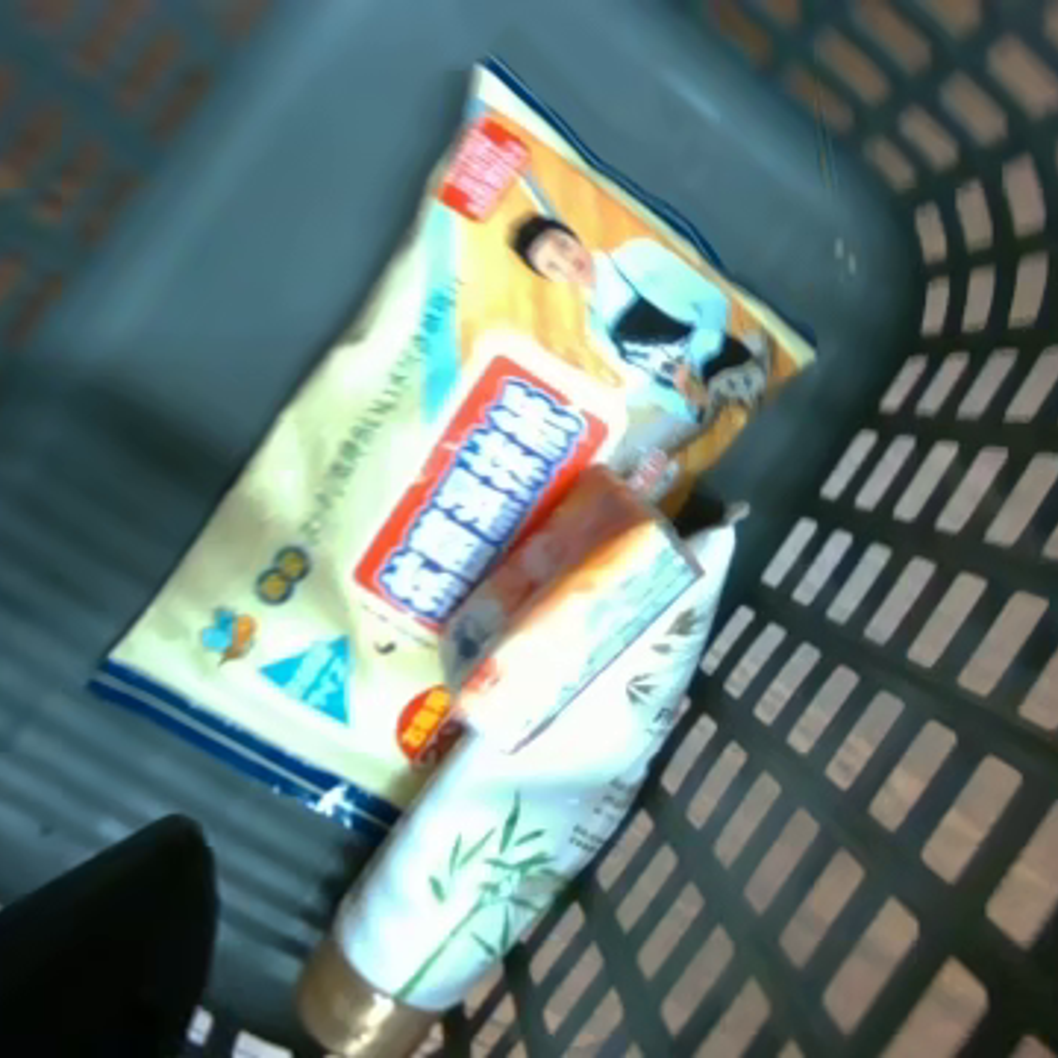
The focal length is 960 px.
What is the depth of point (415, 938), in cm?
29.2
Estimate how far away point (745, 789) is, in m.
0.266
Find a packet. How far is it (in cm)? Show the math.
Position in the image: (556, 351)
Edge pixels: (280, 790), (651, 200)
Span in the image = √((651 − 280)² + (790 − 200)²) = 697 px
Actual span ≈ 22.4 cm
Distance from the camera = focal length × actual span ÷ span in the image = 960 × 22.4 ÷ 697 = 30.9 cm
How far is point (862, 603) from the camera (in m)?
0.271
